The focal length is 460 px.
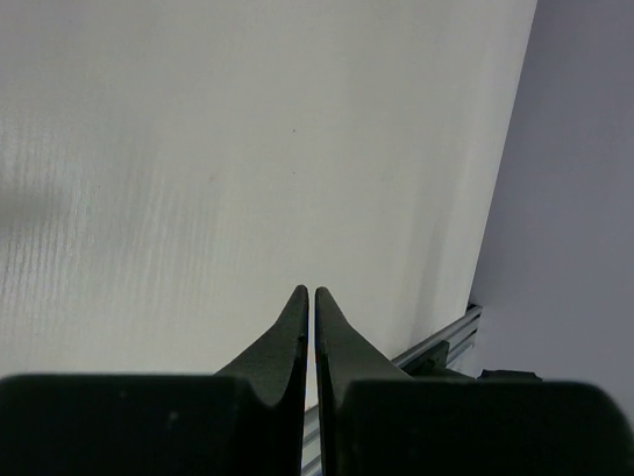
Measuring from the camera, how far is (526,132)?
768 millimetres

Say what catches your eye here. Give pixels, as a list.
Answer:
- table (310, 296)

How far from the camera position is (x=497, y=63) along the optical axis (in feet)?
1.82

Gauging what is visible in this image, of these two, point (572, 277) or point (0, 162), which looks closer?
point (0, 162)

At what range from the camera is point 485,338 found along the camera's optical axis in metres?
0.83

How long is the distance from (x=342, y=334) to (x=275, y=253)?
169 mm

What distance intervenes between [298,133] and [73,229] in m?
0.14

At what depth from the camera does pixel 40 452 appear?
0.101 feet

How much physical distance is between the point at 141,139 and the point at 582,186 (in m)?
0.74

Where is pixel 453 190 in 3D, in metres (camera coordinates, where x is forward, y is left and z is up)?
(0.522, -0.156, 0.055)

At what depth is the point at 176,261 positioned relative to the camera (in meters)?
0.21

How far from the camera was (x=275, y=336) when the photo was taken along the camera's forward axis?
10.1 cm

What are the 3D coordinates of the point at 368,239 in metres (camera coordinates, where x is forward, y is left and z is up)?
(0.367, -0.041, -0.001)

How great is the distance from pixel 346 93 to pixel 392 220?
0.460 ft

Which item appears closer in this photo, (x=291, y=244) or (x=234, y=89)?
(x=234, y=89)

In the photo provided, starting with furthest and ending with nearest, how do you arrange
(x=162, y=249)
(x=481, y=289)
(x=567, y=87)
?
(x=481, y=289)
(x=567, y=87)
(x=162, y=249)

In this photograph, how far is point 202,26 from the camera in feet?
0.62

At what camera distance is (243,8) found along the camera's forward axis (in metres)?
0.21
